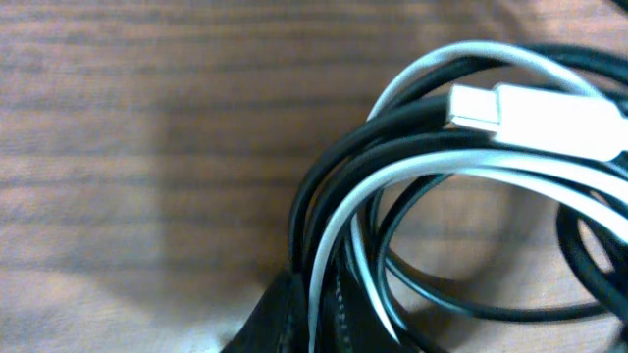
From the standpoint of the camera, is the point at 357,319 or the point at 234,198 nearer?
the point at 357,319

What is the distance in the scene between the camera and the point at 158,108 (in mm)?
96

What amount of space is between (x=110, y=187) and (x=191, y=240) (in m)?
0.03

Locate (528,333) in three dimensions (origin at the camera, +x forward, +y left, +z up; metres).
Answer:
(0.117, -0.079, -0.058)

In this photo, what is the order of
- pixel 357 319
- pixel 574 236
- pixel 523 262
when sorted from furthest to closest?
1. pixel 523 262
2. pixel 574 236
3. pixel 357 319

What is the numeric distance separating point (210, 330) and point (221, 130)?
0.212 feet

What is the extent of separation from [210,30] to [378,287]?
93mm

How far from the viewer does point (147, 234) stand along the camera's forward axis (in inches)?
3.86

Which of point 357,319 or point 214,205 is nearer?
point 357,319

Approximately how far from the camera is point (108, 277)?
0.321 ft

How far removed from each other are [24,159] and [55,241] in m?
0.03

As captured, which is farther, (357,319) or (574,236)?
(574,236)

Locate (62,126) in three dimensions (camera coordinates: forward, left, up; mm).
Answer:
(93, 75, 15)

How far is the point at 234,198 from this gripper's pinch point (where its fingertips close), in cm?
3.7

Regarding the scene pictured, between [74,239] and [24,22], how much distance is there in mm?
64

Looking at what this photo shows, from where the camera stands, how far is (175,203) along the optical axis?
3.87 inches

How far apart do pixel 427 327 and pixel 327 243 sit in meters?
0.06

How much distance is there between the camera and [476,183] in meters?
0.11

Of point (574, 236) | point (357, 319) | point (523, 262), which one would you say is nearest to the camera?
point (357, 319)

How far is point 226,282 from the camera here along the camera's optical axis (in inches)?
4.02

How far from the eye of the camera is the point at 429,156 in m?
0.07

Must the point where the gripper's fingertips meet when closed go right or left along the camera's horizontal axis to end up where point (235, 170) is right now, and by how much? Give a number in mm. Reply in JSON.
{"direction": "left", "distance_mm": 24}

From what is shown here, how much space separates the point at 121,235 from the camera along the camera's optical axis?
0.319 feet

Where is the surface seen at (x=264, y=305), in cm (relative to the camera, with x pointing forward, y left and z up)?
(7.0, 1.2, -2.9)

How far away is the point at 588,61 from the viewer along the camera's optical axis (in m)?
0.07

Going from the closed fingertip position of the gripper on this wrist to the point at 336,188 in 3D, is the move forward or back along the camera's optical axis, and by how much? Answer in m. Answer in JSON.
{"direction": "back", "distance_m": 0.017}

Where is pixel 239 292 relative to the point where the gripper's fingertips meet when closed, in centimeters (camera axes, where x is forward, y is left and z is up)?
(0.8, 2.4, -0.4)
